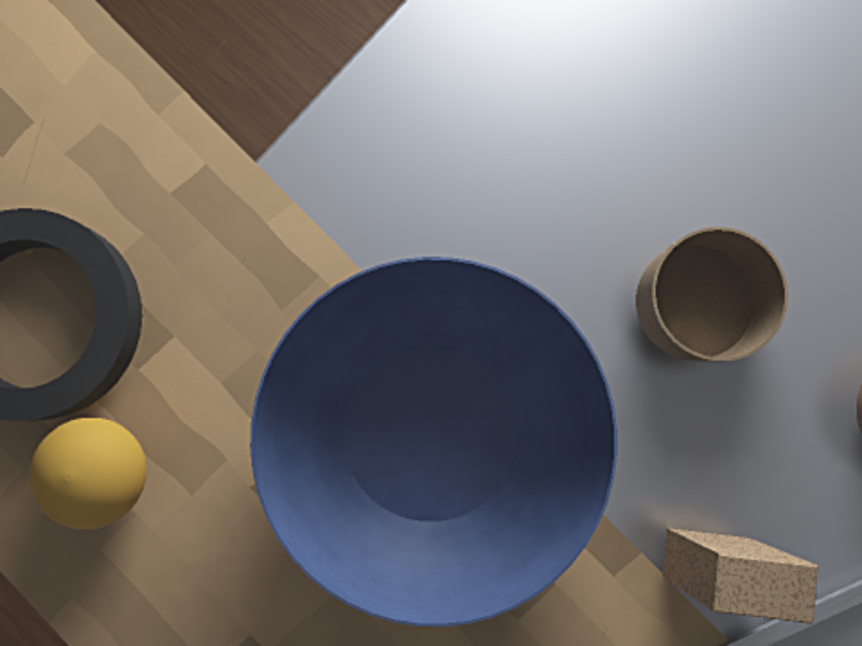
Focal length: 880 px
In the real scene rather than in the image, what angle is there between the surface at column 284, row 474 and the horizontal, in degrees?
63
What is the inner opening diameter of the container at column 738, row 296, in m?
0.063
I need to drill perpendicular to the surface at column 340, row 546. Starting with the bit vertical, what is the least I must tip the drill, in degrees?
57
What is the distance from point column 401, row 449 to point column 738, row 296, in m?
0.197
